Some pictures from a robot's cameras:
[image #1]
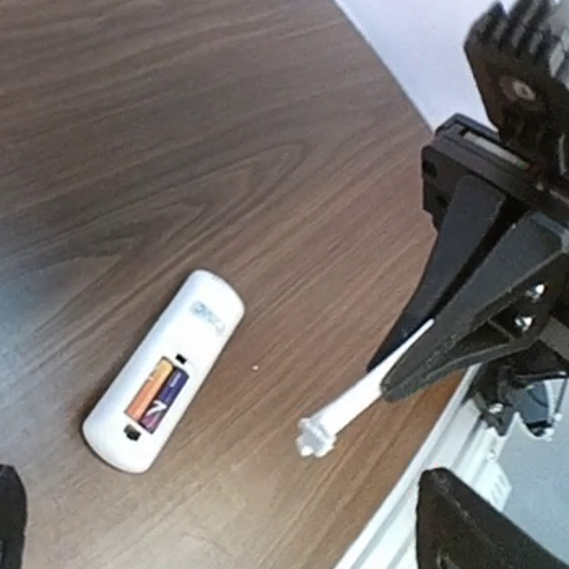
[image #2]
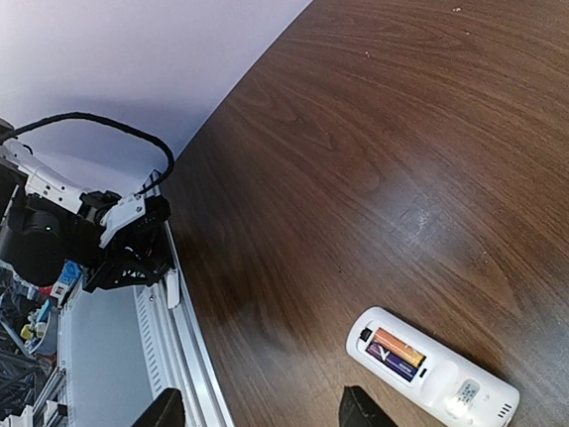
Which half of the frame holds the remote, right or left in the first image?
Left.

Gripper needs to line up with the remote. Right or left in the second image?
Right.

